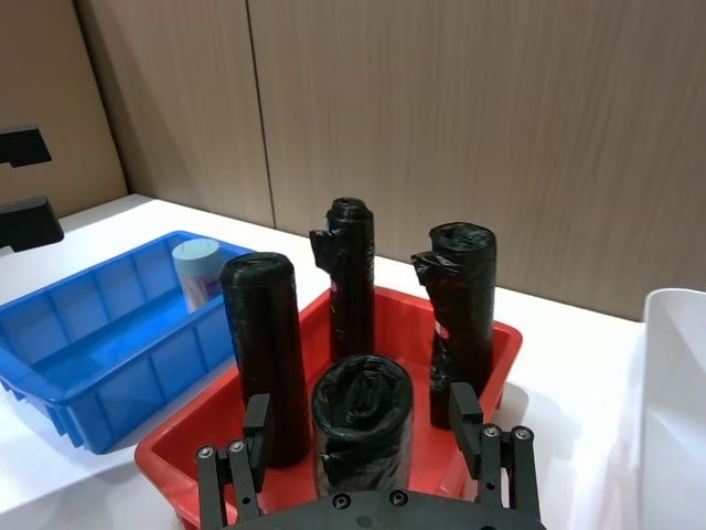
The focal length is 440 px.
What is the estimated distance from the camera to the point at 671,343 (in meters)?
0.329

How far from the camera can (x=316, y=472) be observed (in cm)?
17.4

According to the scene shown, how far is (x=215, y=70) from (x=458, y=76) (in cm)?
36.9

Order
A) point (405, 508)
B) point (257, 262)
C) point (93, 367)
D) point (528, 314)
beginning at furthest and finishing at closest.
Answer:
point (528, 314), point (93, 367), point (257, 262), point (405, 508)

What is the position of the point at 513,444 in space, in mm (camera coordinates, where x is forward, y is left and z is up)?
(134, -50, -55)

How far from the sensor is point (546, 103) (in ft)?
1.431

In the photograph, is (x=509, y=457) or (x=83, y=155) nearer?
(x=509, y=457)

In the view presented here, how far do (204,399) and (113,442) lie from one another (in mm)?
111

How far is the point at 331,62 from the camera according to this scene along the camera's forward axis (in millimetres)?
541

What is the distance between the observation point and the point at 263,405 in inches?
5.98

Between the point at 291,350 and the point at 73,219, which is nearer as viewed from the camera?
the point at 291,350

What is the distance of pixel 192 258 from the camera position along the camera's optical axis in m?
0.447

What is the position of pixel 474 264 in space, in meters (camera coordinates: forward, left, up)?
(0.283, -0.081, 0.001)

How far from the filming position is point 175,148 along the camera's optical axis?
761 millimetres

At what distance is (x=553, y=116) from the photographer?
438 millimetres

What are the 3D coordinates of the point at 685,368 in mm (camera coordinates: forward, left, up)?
(333, -259, -80)

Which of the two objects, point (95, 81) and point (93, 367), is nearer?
point (93, 367)

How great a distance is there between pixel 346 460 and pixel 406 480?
0.128 ft

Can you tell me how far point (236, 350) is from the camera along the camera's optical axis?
0.282 meters

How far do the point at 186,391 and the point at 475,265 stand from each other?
11.06 inches

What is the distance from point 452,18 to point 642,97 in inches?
7.84

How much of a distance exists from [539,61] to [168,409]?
47.7cm

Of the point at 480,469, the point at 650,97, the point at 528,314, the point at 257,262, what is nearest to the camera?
the point at 480,469
